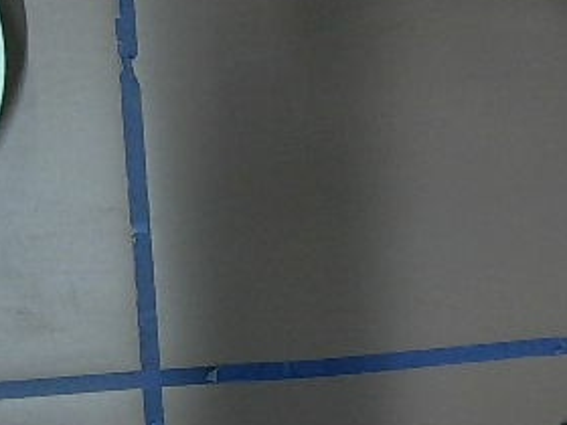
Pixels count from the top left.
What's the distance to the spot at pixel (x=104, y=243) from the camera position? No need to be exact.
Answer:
19 inches
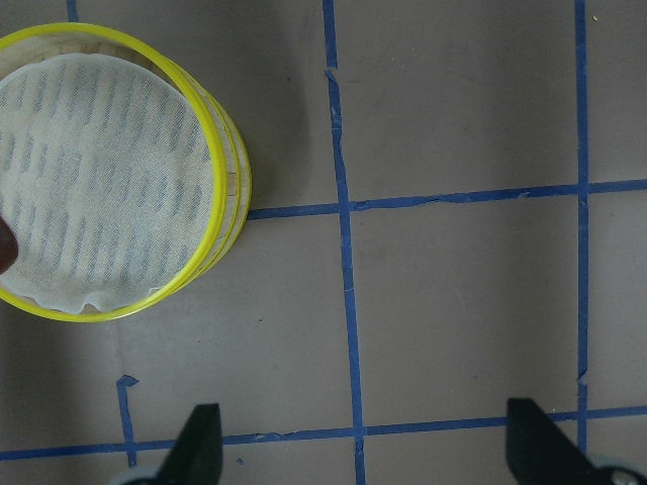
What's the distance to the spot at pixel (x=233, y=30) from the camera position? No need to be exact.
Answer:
17 inches
